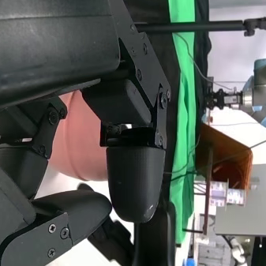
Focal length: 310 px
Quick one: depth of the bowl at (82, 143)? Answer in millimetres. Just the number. 317
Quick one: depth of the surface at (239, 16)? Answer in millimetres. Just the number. 1692
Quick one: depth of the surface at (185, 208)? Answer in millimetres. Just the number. 1141
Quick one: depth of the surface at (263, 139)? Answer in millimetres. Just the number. 2012
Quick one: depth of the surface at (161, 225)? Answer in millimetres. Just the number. 294
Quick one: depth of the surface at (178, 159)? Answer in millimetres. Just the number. 1006
